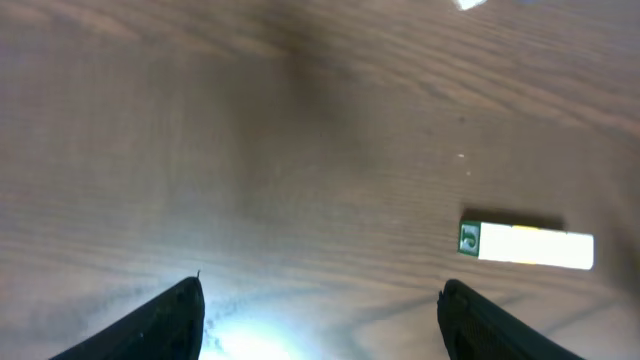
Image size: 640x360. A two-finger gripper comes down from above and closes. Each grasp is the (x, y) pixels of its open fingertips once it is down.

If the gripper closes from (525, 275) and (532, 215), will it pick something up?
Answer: Yes

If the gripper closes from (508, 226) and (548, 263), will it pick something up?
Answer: No

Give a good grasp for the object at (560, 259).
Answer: [[518, 271], [520, 216]]

